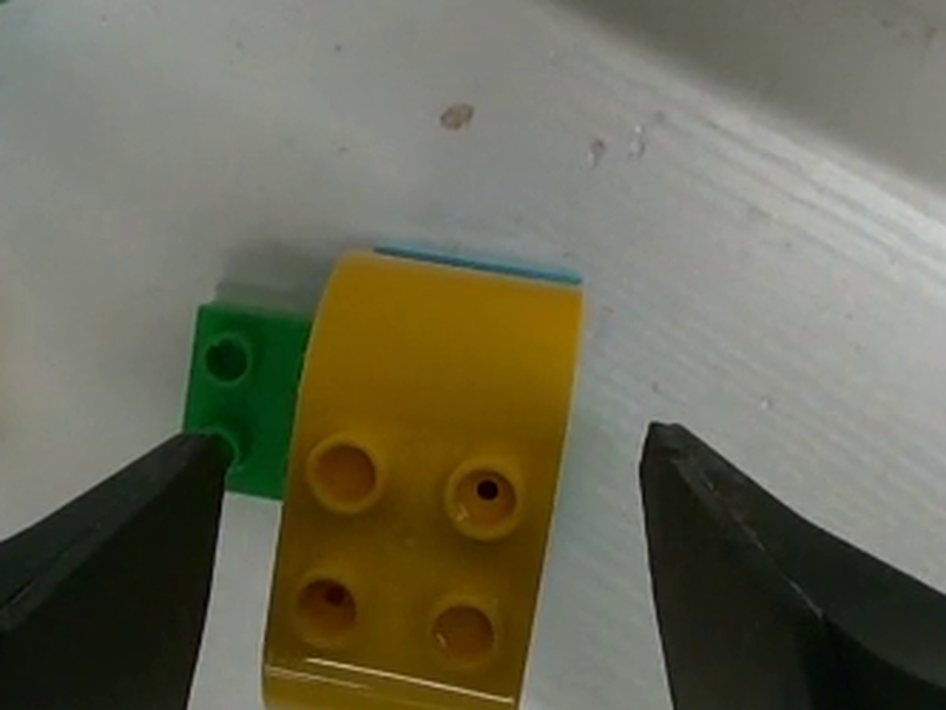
Seen from the camera, does reaching the green lego at 245,345 from its left put the hand between the yellow brick at 441,370 and the green lego at 245,345?
no
If a detector's box slid from the green lego at 245,345 onto the yellow brick at 441,370 by mistake, did it slide right or left?
right
